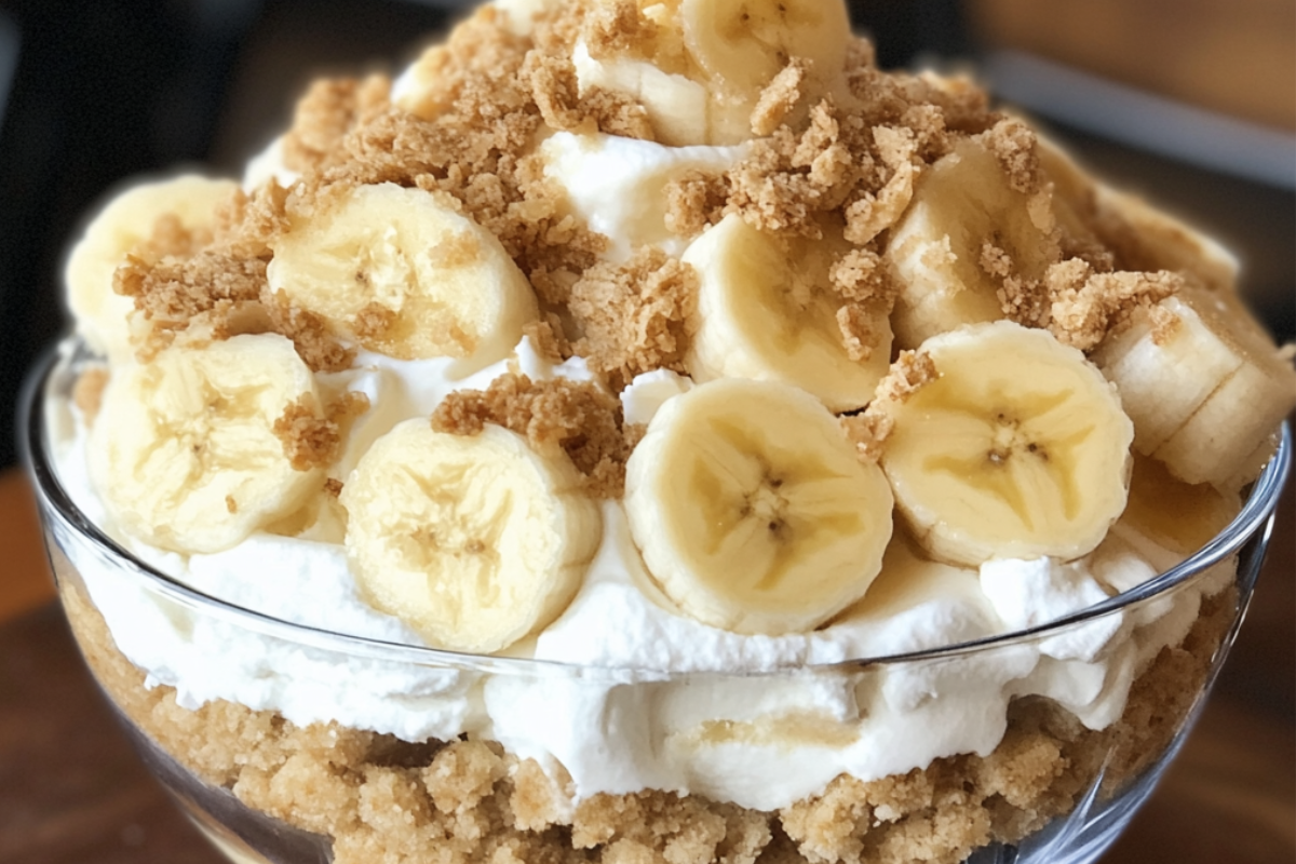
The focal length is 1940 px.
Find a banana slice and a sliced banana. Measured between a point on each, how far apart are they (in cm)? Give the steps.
Banana slice: pixel (404, 277), depth ~ 25.5 cm
Sliced banana: pixel (754, 508), depth ~ 23.3 cm
Offset across the image ~ 5.4 cm
Depth offset = 25.5 - 23.3 = 2.2 cm
Distance = sqrt(offset across the image**2 + depth offset**2) = sqrt(5.4**2 + 2.2**2) = 5.8 cm
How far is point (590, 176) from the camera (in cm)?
26.5
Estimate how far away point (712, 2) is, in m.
0.269
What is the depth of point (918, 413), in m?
0.240
